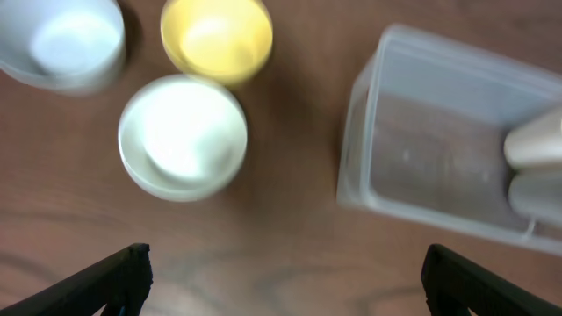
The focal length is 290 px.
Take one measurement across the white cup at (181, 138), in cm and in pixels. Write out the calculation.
Physical size ≈ 12.1 cm
Edge pixels: (118, 128), (245, 148)
Size in the image = √((245 − 118)² + (148 − 128)²) = 129 px
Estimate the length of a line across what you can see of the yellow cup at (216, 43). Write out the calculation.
Physical size ≈ 11.8 cm
Edge pixels: (162, 43), (271, 43)
Size in the image = 271 − 162 = 109 px
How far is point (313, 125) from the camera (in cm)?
35.6
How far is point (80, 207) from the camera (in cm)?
28.8
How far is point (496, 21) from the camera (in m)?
0.455
